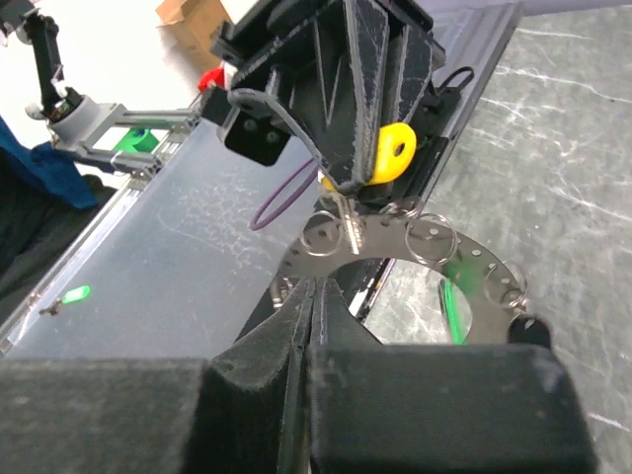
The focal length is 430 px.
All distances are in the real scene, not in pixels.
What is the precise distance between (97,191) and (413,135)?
1.045 metres

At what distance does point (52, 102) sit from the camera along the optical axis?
0.937 m

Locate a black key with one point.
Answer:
(530, 331)

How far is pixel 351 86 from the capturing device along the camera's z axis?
170 mm

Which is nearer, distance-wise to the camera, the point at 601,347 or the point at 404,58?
the point at 404,58

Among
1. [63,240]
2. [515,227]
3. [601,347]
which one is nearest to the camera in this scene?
[601,347]

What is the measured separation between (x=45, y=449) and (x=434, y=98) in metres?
0.570

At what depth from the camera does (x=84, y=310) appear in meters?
0.626

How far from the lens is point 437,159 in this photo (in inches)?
19.30

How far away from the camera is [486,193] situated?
0.436 m

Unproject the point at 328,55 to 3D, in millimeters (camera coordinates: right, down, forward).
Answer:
(5, -76, 179)

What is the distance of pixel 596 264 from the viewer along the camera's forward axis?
34.3 centimetres

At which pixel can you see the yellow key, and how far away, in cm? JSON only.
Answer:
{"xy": [393, 152], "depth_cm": 14.9}

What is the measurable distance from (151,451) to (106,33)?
2.829 meters

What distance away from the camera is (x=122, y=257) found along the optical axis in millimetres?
664

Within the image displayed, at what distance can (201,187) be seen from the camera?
2.247 ft

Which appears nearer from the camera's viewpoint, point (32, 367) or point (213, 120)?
point (32, 367)

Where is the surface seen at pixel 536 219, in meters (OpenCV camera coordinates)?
(0.207, -0.016, 0.392)

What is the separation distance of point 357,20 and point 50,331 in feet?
2.153
